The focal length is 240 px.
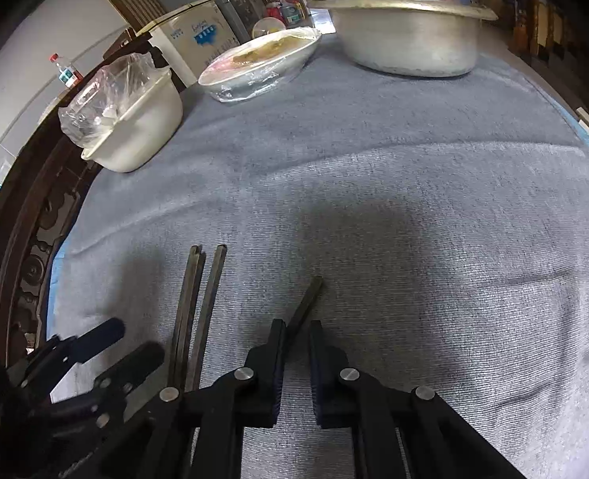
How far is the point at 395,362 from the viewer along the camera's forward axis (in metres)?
0.102

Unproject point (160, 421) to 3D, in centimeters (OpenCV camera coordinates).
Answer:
(-3.7, 4.9, 4.5)

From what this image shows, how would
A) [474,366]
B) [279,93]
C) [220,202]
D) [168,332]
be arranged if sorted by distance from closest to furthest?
1. [474,366]
2. [168,332]
3. [220,202]
4. [279,93]

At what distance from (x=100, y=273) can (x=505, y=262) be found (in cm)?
37.3

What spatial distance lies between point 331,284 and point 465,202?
101mm

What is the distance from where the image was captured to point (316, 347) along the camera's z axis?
0.306 ft

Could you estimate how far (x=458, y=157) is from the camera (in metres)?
0.141

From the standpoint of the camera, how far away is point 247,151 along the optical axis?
0.210 m

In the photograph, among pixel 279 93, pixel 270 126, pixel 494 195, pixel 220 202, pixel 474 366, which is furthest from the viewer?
pixel 279 93

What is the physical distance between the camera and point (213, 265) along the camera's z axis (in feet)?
0.536

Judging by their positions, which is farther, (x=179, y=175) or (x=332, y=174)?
(x=179, y=175)

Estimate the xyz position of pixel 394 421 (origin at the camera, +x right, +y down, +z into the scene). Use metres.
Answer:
(0.031, 0.054, 0.054)

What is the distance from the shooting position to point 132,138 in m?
0.243

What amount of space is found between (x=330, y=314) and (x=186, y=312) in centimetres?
10.0

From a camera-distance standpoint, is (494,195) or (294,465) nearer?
(294,465)

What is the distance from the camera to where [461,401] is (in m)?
0.080

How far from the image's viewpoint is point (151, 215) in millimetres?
222

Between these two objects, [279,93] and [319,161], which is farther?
[279,93]

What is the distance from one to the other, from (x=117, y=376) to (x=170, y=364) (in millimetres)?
51

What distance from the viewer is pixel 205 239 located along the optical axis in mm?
178

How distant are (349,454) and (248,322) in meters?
0.096

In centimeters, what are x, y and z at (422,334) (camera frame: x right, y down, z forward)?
(6.5, 4.6, 10.4)

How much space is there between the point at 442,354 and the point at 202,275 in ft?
0.521
